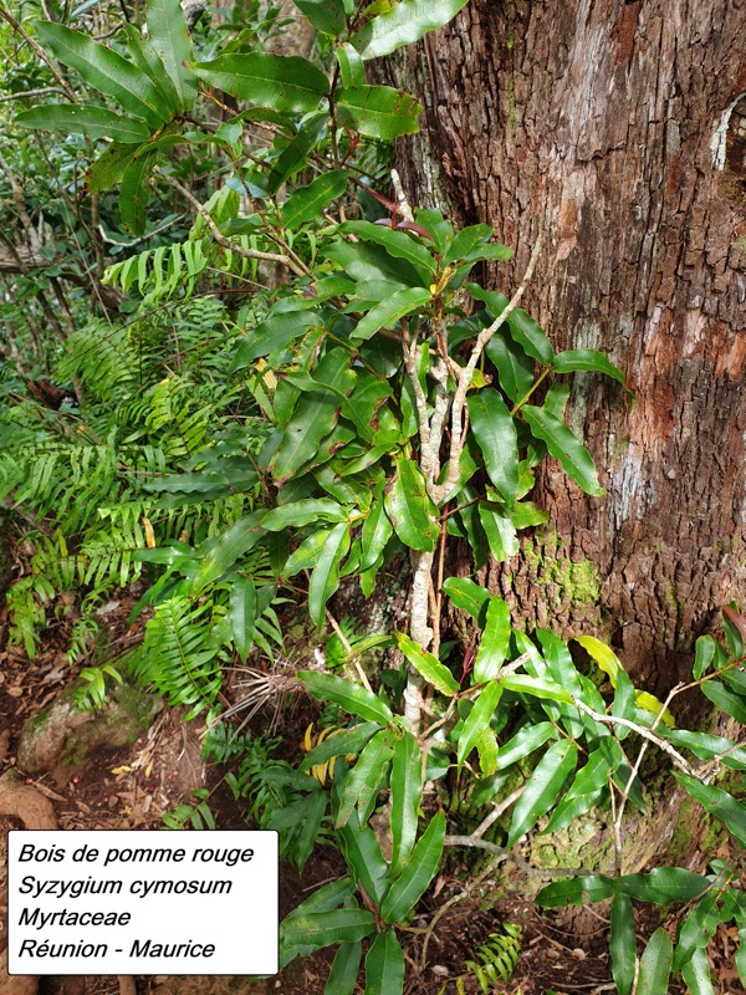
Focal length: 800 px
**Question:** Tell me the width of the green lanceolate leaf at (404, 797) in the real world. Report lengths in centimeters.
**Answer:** 2.3 cm.

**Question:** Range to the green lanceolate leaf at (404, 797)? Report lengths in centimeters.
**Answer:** 62.5 cm.

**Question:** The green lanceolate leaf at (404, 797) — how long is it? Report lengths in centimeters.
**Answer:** 11.0 cm.

